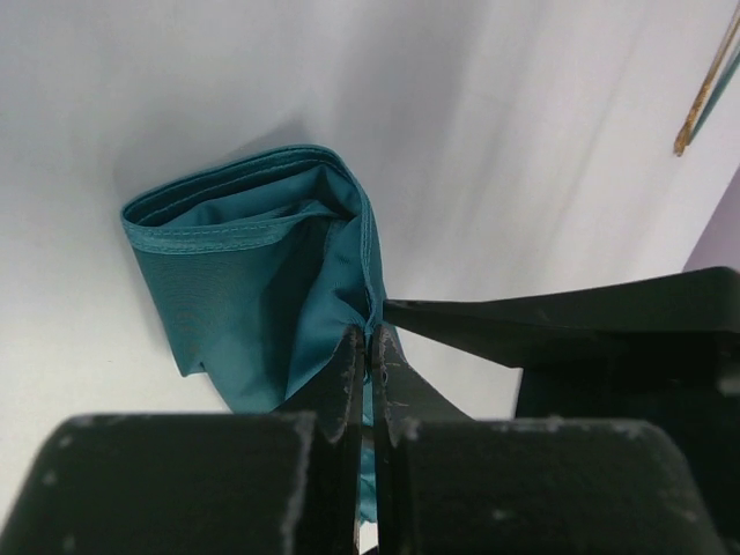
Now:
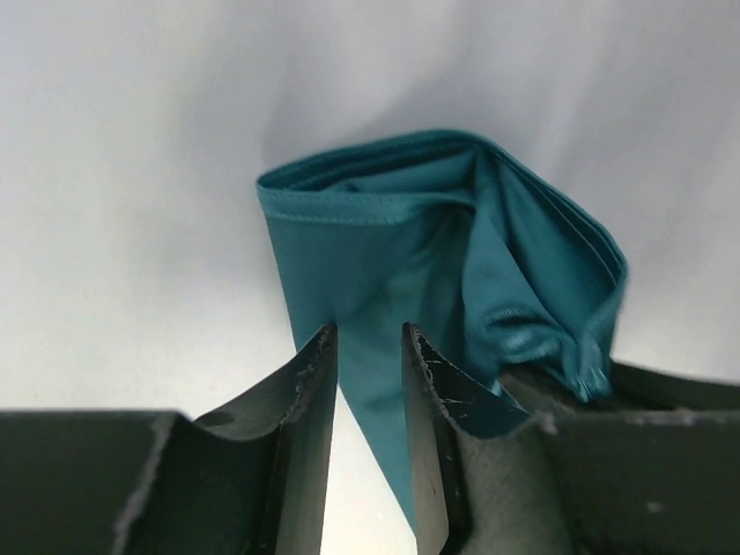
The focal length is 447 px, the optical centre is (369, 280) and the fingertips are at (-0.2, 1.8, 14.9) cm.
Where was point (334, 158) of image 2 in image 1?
[192, 183]
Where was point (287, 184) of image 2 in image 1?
[149, 212]
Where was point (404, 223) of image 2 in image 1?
[277, 242]
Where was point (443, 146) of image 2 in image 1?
[294, 162]
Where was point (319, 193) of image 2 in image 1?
[191, 223]
